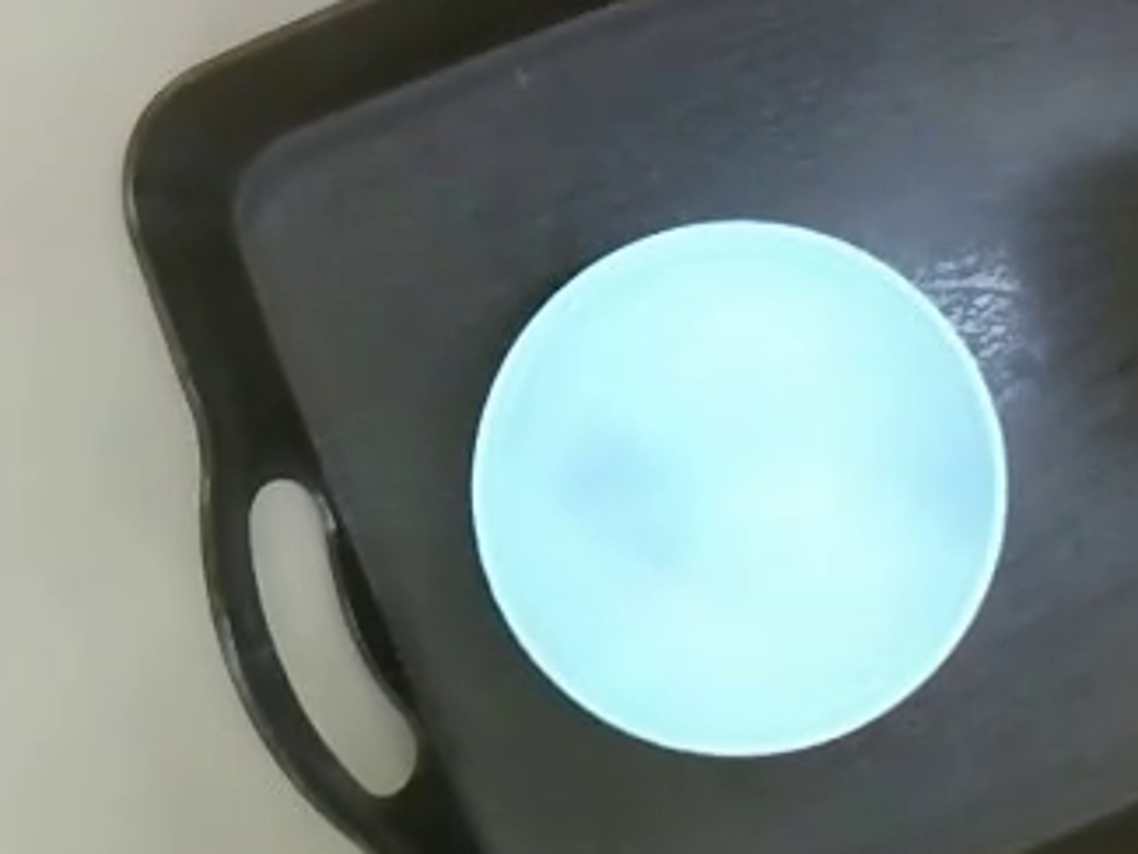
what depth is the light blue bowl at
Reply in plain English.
Measured from the camera, the light blue bowl is 310 mm away.
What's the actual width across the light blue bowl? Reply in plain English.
The real width of the light blue bowl is roughly 129 mm.
